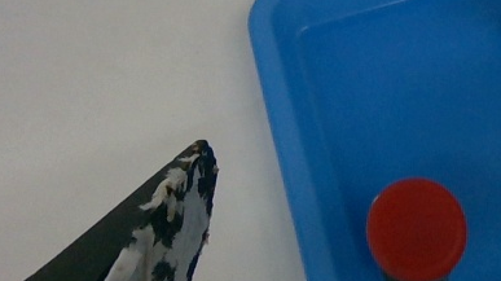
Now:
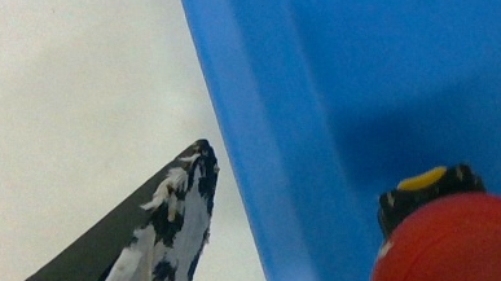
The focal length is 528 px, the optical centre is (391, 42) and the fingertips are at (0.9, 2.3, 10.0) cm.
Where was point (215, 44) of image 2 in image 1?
[282, 128]
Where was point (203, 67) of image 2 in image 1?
[276, 140]
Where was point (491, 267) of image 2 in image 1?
[425, 210]
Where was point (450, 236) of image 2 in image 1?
[409, 193]
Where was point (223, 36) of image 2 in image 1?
[287, 124]
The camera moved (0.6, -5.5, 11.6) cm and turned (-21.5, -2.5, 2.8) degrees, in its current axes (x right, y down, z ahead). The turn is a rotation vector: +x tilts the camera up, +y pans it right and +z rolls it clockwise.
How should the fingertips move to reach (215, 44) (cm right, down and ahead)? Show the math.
Match in image 1: (282, 128)
Lens distortion: small
Without the rotation = (282, 128) rotated by (21.5, 2.5, -2.8) degrees = (305, -68)
Parallax in y = -68 - 44 = -112 px
Pixels from centre = -68 - 42 = -110 px
Depth = (focal length × move down - pixels from centre × move ahead) / parallax = (528 × (-5.5) - (-110) × 11.6) / (-112) = (-2904 - (-1276)) / (-112) = -1628 / (-112) = 14.5 cm
Right of the camera = (x - centre x) × depth / focal length = (215 - 391) × 14.5 / 528 = -4.8 cm
Down from the camera = (y - centre y) × depth / focal length = (44 - 42) × 14.5 / 528 = 0.1 cm
From the fingertips = (right, down, depth) - fingertips = (-4.8, 0.1, 14.5) - (0.9, 2.3, 10.0) = (-5.7, -2.2, 4.5) cm
If I closed now, would that point be between the fingertips? no
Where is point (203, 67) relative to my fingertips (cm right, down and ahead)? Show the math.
Match in image 1: (276, 140)
Lens distortion: small
Without the rotation = (276, 140) rotated by (21.5, 2.5, -2.8) degrees = (300, -55)
Parallax in y = -55 - 67 = -122 px
Pixels from centre = -55 - 42 = -97 px
Depth = (focal length × move down - pixels from centre × move ahead) / parallax = (528 × (-5.5) - (-97) × 11.6) / (-122) = (-2904 - (-1125.2)) / (-122) = -1778.8 / (-122) = 14.6 cm
Right of the camera = (x - centre x) × depth / focal length = (203 - 391) × 14.6 / 528 = -5.2 cm
Down from the camera = (y - centre y) × depth / focal length = (67 - 42) × 14.6 / 528 = 0.7 cm
From the fingertips = (right, down, depth) - fingertips = (-5.2, 0.7, 14.6) - (0.9, 2.3, 10.0) = (-6.1, -1.6, 4.6) cm
If I closed now, would that point be between the fingertips? no
